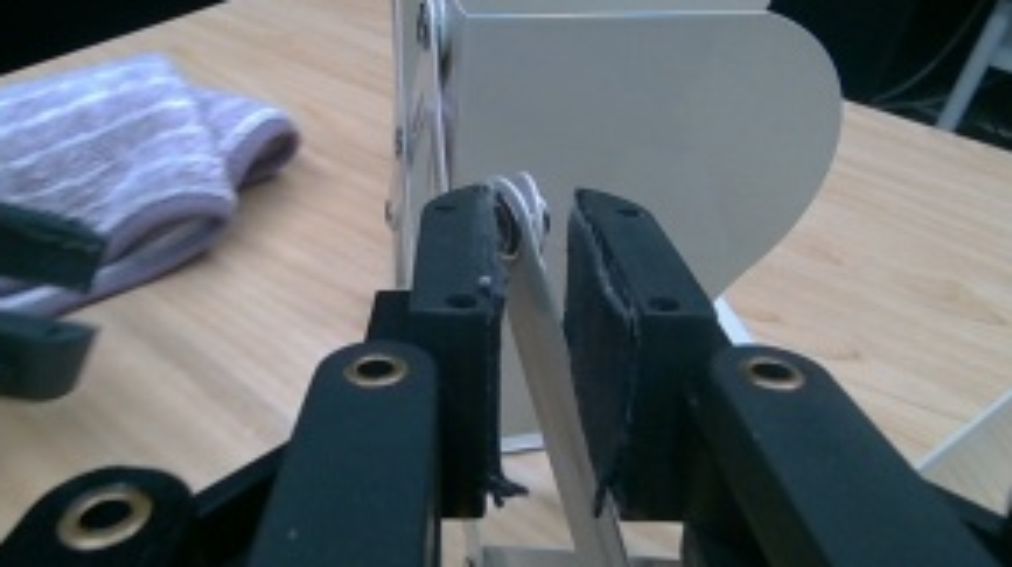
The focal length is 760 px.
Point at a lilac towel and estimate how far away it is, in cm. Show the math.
Pixel: (110, 148)
Opposite edges: (63, 76), (108, 292)
Size in the image = √((108 − 63)² + (292 − 76)²) = 221 px
Physical size ≈ 9.2 cm
Distance = focal length × physical size / size in the image = 760 × 9.2 / 221 = 31.6 cm
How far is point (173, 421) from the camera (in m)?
0.25
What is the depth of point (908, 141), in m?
0.44
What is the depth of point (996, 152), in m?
0.44
